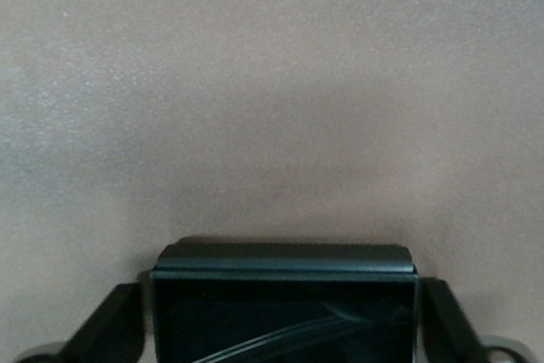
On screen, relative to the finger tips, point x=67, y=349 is lower.
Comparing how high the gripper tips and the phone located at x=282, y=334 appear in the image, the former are higher.
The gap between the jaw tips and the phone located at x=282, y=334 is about 1.4 inches.
